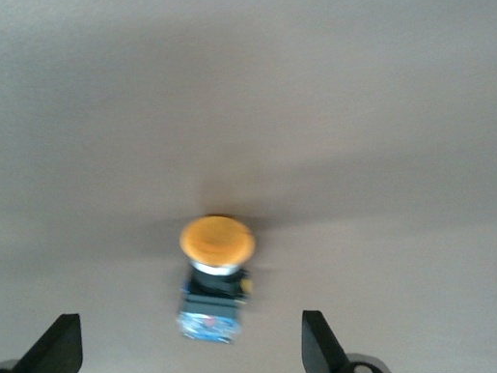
Prompt: offset fingertips→the yellow button located at 215,240, gripper frame, all three axes
(in m) Tell me briefly.
Response: Looks like 0.009m right, 0.024m up and 0.046m forward.

